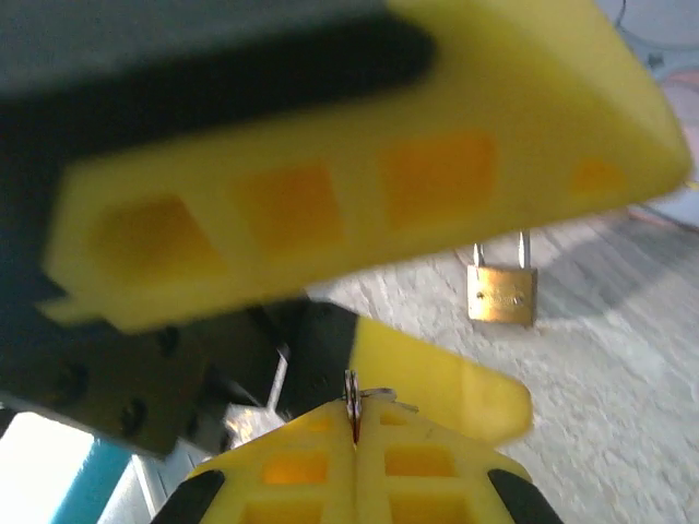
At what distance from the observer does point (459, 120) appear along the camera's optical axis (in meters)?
0.030

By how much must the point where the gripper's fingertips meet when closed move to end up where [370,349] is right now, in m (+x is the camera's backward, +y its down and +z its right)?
(-0.049, -0.006, 0.006)

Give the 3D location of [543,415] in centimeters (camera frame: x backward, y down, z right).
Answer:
(-18.0, 6.5, 8.2)

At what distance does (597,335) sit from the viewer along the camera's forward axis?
0.179 meters

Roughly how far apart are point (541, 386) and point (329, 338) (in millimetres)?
101

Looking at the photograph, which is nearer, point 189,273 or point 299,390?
point 189,273

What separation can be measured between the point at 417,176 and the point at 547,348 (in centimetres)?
18.0

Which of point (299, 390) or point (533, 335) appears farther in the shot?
point (533, 335)

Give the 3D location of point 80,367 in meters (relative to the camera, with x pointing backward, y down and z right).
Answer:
(-0.067, 0.017, -0.043)

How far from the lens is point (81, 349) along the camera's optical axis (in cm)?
6.8

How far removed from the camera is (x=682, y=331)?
164mm

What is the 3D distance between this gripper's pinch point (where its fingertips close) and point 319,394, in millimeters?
46

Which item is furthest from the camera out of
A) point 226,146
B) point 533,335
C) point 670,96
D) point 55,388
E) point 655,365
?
point 533,335

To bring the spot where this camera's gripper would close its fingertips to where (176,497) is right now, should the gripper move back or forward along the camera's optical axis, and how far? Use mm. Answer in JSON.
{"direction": "back", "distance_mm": 35}

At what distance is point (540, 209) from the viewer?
0.131 ft

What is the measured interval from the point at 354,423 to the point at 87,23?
2.85 inches

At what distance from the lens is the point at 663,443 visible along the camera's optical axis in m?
0.155

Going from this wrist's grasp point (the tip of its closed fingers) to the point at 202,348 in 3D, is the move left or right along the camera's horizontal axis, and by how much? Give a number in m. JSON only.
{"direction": "left", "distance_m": 0.036}

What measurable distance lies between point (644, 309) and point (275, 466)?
6.62 inches

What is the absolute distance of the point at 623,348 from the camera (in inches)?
6.79

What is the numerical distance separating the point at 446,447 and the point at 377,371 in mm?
68

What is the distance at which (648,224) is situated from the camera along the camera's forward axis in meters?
0.183

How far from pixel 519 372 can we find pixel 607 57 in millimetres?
178

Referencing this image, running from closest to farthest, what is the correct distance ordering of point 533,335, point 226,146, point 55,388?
point 226,146, point 55,388, point 533,335

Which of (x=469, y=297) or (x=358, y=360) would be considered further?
(x=469, y=297)

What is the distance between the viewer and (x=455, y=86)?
2.8 centimetres

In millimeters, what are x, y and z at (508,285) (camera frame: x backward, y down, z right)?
(-188, 10, 69)
